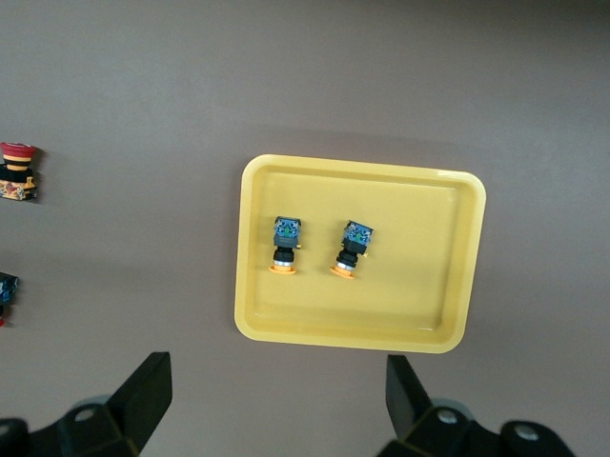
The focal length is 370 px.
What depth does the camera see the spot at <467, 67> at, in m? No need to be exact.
I'd say 0.50 metres.

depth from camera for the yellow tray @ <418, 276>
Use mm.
Close to 547 millimetres.

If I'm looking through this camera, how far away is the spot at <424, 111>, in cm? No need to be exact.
Somewhere near 51 centimetres.

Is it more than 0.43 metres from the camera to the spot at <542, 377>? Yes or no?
Yes.

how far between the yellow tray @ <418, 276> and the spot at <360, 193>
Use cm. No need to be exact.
They're about 15 centimetres apart.

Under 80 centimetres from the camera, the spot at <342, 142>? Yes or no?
Yes.

